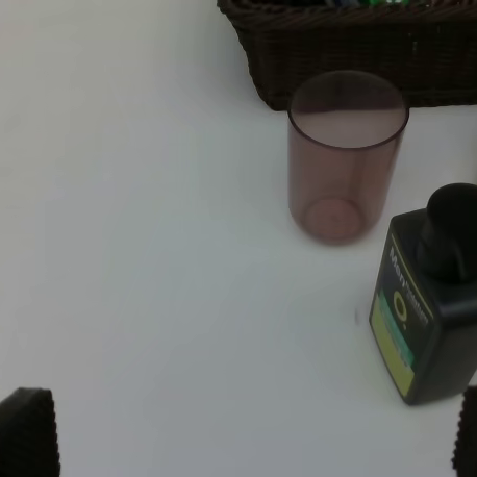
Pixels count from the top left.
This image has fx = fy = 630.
**If this photo were flipped vertically, would the cup appear on the right or left side of the gripper?**
right

**If this photo were rotated 180 degrees, would the cup end up right of centre?**
no

